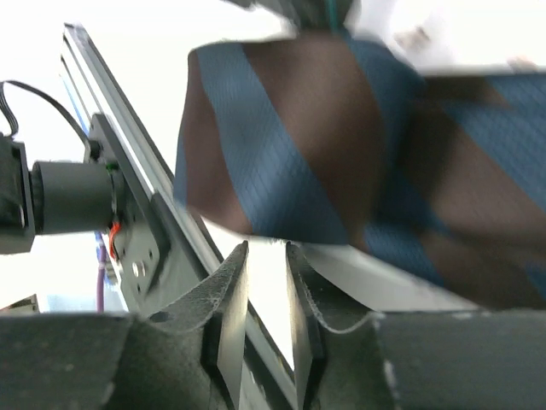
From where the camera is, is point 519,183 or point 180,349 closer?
point 180,349

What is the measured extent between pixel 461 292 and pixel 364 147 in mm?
53

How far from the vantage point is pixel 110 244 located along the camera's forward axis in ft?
1.00

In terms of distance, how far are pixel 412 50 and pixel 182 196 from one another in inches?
3.54

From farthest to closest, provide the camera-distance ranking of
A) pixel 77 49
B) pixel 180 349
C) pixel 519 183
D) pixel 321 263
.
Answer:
pixel 77 49
pixel 321 263
pixel 519 183
pixel 180 349

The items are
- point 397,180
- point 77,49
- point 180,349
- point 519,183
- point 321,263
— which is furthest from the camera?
point 77,49

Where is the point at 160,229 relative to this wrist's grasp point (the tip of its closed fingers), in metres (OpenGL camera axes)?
(-0.081, 0.003, -0.101)

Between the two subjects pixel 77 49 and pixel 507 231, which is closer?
pixel 507 231

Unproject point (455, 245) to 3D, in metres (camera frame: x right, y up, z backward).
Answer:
(0.054, -0.012, -0.096)

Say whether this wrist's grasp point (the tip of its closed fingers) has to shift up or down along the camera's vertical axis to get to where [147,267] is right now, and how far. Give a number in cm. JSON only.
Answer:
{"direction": "down", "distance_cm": 2.7}

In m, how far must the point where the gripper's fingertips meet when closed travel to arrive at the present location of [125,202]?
0.18

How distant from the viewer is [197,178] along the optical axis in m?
0.10

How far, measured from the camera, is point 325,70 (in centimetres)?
8.0

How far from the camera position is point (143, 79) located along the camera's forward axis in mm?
272

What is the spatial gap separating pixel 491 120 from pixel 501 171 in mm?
14

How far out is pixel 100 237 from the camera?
36.3 centimetres

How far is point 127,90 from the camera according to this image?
300mm

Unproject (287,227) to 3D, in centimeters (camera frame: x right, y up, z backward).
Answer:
(0.4, -0.6, -8.9)

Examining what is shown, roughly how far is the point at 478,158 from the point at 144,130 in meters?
0.25

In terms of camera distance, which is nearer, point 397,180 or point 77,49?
point 397,180

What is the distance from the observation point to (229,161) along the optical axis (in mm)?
93

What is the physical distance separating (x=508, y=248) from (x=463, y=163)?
2.5cm

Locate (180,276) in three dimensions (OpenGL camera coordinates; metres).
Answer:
(-0.064, -0.049, -0.233)

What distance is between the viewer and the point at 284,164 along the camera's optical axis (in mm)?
83

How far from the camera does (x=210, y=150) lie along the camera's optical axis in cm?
9.9

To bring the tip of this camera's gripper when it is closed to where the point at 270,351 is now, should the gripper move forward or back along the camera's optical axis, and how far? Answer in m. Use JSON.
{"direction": "forward", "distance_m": 0.023}
